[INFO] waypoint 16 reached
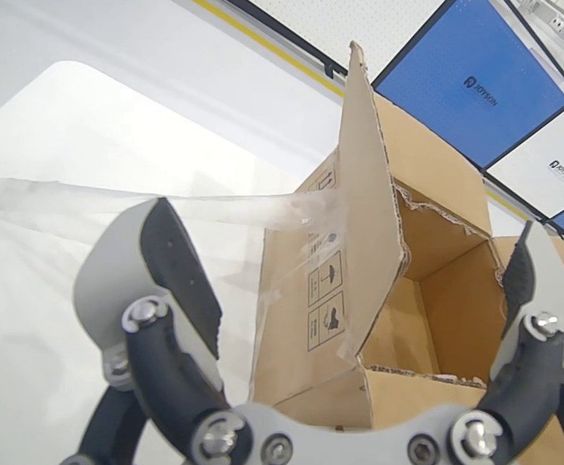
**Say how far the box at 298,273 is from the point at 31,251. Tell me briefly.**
Roughly 23.0cm.

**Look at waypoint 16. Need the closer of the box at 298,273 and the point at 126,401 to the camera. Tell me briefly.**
Looks like the point at 126,401.

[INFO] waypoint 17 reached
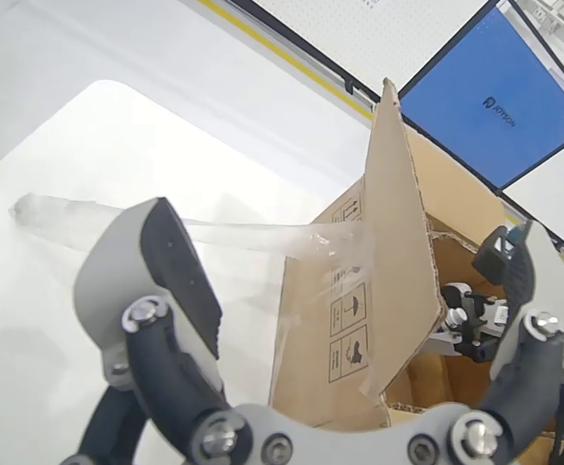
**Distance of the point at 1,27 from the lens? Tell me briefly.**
The point at 1,27 sits about 121.9cm away.

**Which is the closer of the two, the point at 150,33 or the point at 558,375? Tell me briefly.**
The point at 558,375, by the look of it.

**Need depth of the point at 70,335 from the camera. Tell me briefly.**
About 31.9cm from the camera.

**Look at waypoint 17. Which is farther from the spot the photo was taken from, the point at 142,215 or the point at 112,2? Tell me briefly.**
Probably the point at 112,2.

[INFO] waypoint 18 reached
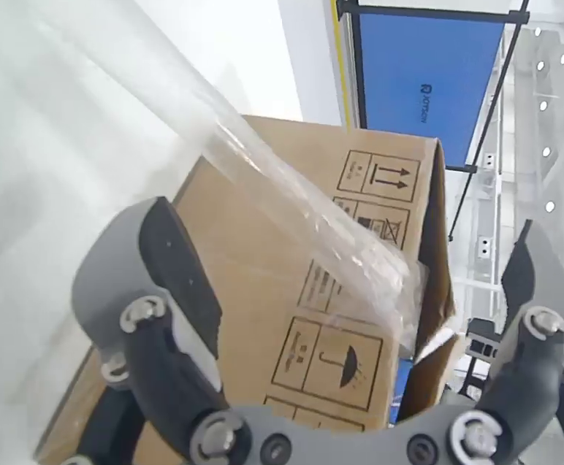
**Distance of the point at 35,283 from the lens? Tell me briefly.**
About 17.6cm from the camera.

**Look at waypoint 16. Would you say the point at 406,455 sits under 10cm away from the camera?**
Yes

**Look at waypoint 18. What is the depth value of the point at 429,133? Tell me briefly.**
It's 273.2cm away.

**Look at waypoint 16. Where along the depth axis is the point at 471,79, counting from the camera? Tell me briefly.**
Its depth is about 232.1cm.

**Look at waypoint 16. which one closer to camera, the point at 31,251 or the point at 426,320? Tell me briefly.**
That would be the point at 31,251.

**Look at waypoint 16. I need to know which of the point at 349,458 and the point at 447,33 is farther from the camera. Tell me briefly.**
The point at 447,33 lies farther out.

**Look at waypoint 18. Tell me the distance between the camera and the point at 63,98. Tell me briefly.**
It's about 16.7cm away.

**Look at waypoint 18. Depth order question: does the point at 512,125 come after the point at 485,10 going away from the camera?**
Yes

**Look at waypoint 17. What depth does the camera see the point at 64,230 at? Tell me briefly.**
Depth: 35.2cm.

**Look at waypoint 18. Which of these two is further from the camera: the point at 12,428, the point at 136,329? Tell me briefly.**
The point at 12,428 is deeper.

